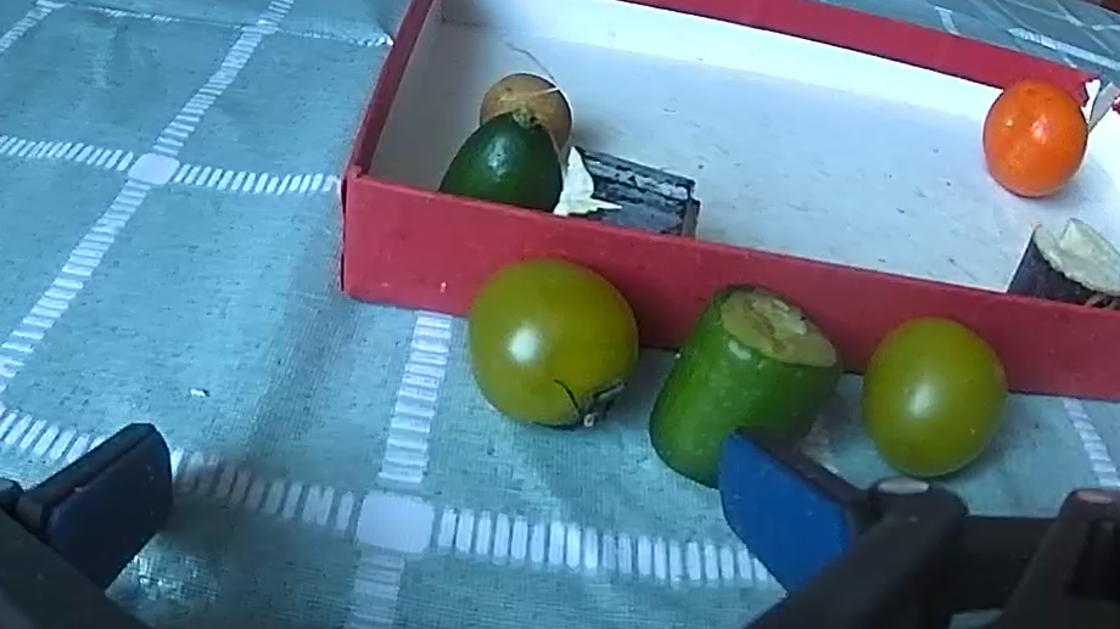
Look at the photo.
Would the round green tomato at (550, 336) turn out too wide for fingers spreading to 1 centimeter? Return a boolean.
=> True
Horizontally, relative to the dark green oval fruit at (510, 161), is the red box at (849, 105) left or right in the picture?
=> Right
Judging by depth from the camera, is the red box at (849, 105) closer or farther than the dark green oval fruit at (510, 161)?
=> Farther
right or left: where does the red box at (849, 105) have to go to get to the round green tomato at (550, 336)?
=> Left
